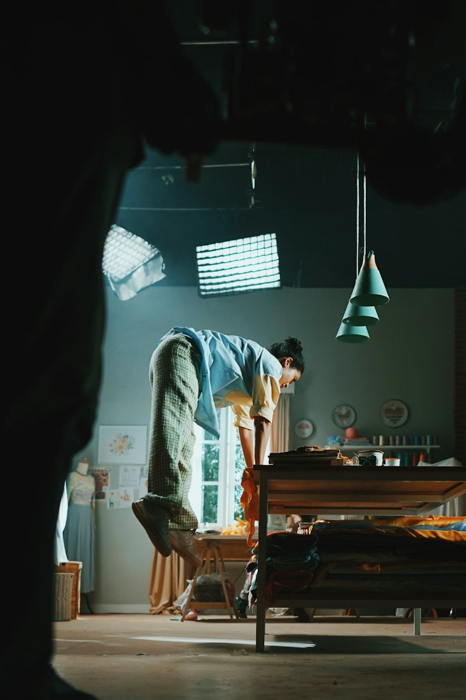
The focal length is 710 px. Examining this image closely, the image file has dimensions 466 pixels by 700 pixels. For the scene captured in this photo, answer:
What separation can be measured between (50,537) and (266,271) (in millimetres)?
7685

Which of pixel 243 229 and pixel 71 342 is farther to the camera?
pixel 243 229

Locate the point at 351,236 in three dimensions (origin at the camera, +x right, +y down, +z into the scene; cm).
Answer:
(130, -124, 773)

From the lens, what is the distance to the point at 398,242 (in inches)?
307

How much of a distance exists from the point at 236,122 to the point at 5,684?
2.85 ft

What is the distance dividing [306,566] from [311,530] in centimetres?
25

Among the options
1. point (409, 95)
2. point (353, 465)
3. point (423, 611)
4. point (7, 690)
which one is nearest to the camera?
point (7, 690)

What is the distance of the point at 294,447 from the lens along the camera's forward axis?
8.37 metres

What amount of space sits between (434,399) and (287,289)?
2.26m

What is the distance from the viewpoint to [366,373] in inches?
343

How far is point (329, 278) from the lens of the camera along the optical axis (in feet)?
28.4

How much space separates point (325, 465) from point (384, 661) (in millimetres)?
755

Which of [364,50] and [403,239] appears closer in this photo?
[364,50]

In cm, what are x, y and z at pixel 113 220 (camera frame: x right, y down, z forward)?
(-19, -21, 114)

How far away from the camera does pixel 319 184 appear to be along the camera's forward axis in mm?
6824

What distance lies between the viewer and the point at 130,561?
27.2 feet

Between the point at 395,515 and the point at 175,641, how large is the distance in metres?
1.93

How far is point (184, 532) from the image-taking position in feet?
9.96

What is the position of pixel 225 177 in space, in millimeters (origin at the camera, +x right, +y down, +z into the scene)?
(-70, -1678, 6871)

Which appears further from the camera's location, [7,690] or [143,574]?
[143,574]

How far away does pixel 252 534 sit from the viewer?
345cm

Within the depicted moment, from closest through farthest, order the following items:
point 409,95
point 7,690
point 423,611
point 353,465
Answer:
point 7,690, point 409,95, point 353,465, point 423,611

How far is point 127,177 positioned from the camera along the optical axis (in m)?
7.32
